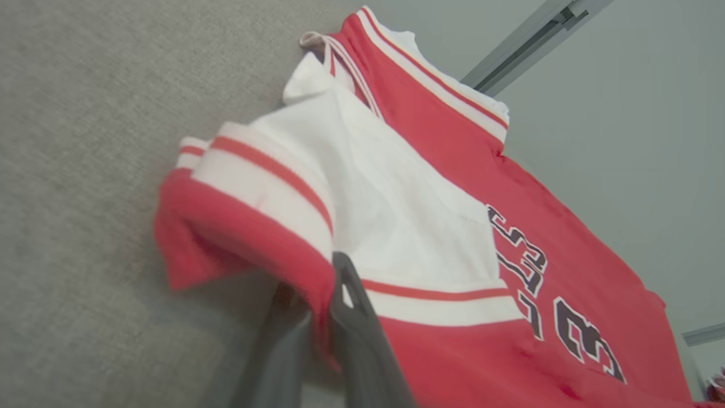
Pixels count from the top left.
Operator: distance from camera to the spot at (19, 269)?
Robot: ~3.0 in
Operator: Find the depth of the spot at (499, 216).
Robot: ~9.2 in
Operator: Report the depth value at the spot at (419, 374).
Robot: ~4.4 in
Operator: Is the spot at (543, 366) or the spot at (450, 305) the nearer one?
Robot: the spot at (450, 305)
